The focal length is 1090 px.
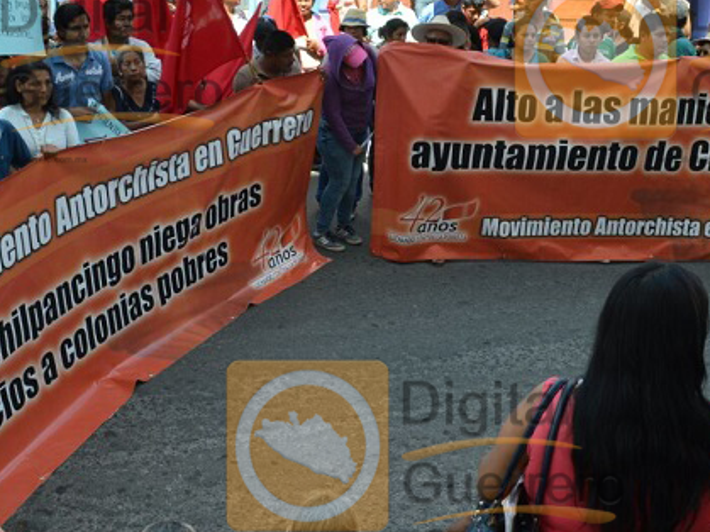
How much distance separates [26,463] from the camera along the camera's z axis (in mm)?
4970

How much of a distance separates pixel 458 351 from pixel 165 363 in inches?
68.7

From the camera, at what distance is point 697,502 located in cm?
255

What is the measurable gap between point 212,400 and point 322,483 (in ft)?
3.22

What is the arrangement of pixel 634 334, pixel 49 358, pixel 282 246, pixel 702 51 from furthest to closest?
pixel 702 51, pixel 282 246, pixel 49 358, pixel 634 334

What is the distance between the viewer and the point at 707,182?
8.26 metres

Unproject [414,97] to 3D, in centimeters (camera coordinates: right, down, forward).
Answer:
(42, -119, 767)

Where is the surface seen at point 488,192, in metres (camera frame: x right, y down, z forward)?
(0.99, -0.54, 8.03)

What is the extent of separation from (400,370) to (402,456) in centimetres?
103

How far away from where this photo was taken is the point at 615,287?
2474mm

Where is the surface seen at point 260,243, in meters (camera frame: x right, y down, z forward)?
(-0.64, -0.15, 7.36)

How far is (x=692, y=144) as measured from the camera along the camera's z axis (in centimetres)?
814

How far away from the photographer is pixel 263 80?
7.54 metres

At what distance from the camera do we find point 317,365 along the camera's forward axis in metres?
6.32

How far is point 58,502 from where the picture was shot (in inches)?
187

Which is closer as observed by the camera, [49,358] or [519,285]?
[49,358]

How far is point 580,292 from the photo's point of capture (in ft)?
25.3

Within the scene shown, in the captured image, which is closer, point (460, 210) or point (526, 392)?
point (526, 392)

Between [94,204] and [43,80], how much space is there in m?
1.02

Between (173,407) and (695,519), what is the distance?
355 cm

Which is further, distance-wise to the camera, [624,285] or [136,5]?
[136,5]

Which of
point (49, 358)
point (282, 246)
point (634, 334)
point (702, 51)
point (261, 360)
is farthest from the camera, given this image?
point (702, 51)

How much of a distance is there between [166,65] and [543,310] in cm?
320
